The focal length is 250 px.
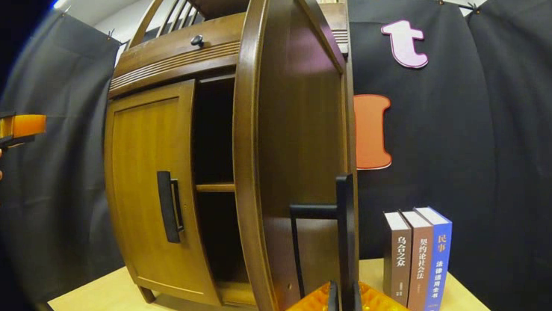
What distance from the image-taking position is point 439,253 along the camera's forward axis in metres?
0.325

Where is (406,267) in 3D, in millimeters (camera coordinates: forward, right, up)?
(349, 231, -237)

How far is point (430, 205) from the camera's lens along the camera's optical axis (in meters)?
0.719

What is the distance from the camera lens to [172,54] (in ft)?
1.452

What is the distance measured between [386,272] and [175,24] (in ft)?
3.716

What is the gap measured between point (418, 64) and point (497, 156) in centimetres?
52.6

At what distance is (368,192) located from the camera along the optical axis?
79.4 cm

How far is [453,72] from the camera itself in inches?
27.99

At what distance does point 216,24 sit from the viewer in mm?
428

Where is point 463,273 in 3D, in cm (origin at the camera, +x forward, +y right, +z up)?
(62.8, 72.6, -55.0)

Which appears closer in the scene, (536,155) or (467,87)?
(536,155)

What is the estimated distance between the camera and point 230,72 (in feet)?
1.370

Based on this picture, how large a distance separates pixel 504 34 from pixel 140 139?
1.275 metres

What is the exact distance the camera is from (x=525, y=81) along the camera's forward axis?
445 millimetres

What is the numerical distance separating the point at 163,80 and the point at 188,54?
0.251ft

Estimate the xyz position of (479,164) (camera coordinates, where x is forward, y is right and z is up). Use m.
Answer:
(0.659, 0.752, -0.024)

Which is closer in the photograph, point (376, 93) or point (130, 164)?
point (130, 164)

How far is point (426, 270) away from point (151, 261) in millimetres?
601

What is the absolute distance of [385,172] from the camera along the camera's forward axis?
778 mm

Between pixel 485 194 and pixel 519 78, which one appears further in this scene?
pixel 485 194

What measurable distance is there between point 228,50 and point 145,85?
0.685 ft
